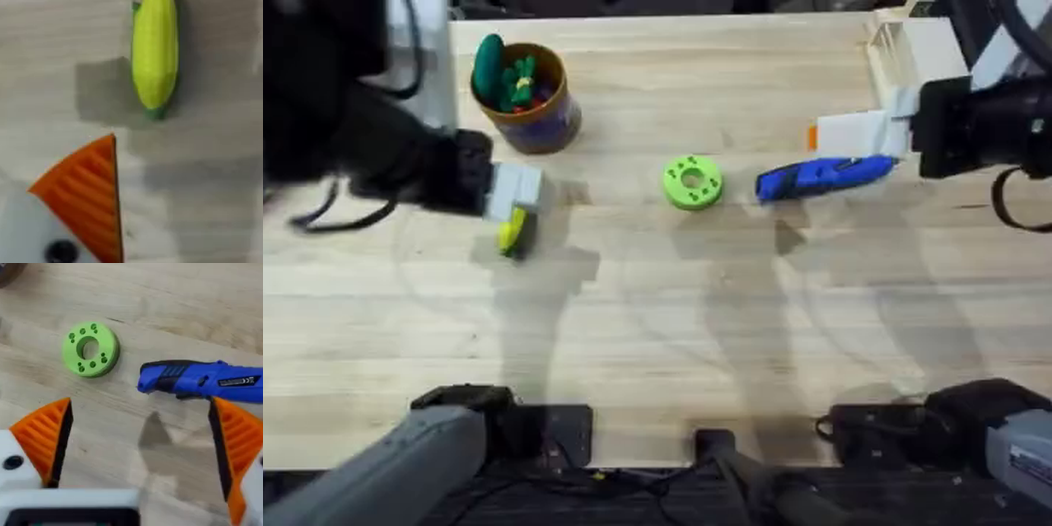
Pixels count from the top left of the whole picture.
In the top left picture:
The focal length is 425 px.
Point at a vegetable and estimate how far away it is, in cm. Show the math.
Pixel: (153, 44)
Edge pixels: (131, 49), (179, 49)
Span in pixels = 179 − 131 = 48 px
Actual span ≈ 3.4 cm
Depth = focal length × actual span / span in pixels = 425 × 3.4 / 48 = 30.1 cm
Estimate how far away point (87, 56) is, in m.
0.330
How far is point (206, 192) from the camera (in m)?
0.347
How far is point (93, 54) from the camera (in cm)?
32.9
